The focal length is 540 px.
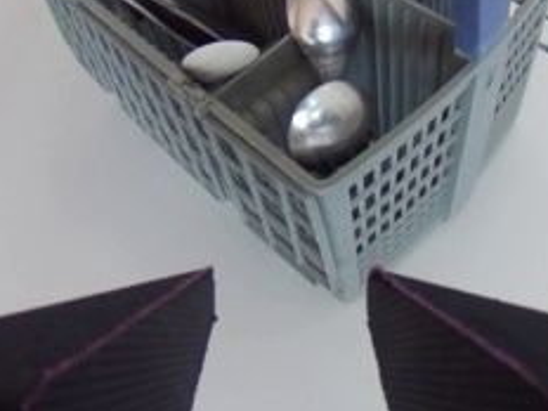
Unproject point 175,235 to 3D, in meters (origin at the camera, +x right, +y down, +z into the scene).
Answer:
(-0.052, 0.016, 0.283)

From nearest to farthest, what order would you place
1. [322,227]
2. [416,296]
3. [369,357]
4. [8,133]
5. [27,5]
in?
[416,296], [322,227], [369,357], [8,133], [27,5]

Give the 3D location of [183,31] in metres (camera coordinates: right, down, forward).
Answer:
(-0.043, -0.079, 0.237)

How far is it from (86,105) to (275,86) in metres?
0.201

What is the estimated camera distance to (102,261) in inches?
11.19

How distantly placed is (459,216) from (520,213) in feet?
0.105

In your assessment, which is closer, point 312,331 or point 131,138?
point 312,331

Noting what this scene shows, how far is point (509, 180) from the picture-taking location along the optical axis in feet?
0.852

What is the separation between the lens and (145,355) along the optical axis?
0.283 feet

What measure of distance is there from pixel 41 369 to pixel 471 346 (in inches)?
2.35

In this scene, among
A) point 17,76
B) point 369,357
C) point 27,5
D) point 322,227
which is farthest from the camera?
point 27,5

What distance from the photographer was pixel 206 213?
0.286 metres

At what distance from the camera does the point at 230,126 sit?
16.2cm

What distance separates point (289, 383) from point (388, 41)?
153mm

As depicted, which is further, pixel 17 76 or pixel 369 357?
pixel 17 76

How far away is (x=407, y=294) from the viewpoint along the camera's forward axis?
10.5cm

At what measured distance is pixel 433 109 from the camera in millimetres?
154

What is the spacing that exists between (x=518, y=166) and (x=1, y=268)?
30.1cm

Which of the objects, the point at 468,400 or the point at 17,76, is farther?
the point at 17,76

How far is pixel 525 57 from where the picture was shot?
203 mm

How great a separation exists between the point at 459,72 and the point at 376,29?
4.1 centimetres

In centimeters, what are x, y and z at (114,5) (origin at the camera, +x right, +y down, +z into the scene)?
(-7.5, -9.1, 22.9)

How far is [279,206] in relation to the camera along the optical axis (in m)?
0.176
